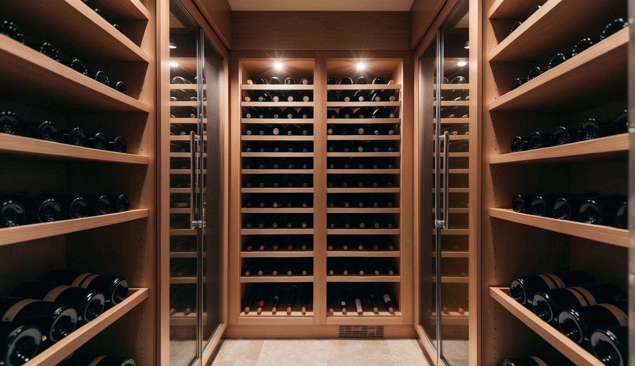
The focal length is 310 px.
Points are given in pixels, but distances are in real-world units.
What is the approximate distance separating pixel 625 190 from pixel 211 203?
221 cm

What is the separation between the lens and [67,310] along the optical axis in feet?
3.10

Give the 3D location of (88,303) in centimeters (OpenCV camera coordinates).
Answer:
(-78, 41, 105)

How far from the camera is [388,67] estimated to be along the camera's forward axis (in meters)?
2.82

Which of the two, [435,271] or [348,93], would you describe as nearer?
[435,271]

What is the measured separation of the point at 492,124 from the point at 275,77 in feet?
5.87

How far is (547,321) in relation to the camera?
1113 mm

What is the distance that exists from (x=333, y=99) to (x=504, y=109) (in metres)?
1.56

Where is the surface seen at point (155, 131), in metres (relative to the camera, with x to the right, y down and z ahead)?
(-0.74, -0.23, 1.41)

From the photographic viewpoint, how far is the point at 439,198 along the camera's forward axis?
6.60 feet

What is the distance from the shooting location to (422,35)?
234cm

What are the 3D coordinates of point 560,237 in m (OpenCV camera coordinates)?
(1.13, 0.25, 1.43)

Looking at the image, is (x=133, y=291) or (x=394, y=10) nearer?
(x=133, y=291)

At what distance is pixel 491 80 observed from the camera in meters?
1.43

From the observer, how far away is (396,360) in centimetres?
228

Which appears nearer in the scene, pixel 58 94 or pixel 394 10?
pixel 58 94

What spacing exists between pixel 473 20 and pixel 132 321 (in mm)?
2130

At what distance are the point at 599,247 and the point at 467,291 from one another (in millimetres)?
583

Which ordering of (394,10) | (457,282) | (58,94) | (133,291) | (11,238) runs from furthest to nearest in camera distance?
(394,10)
(457,282)
(133,291)
(58,94)
(11,238)

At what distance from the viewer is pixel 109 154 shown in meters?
1.11

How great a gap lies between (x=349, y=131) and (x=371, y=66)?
0.64 meters

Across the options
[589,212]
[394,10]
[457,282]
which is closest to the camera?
[589,212]

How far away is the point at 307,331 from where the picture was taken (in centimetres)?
261
